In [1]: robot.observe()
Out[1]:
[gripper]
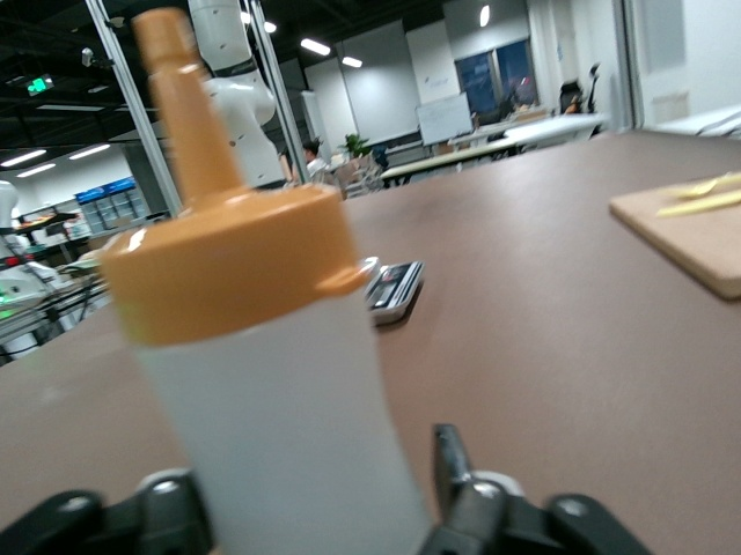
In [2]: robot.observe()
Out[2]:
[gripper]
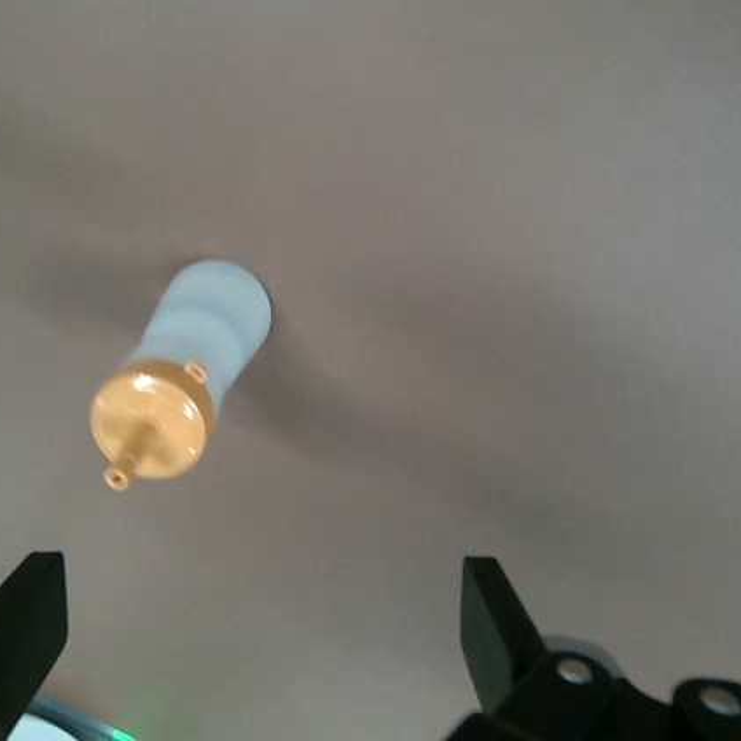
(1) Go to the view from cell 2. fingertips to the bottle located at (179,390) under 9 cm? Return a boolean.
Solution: False
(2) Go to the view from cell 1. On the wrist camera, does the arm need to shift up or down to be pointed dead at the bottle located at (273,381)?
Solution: Go up.
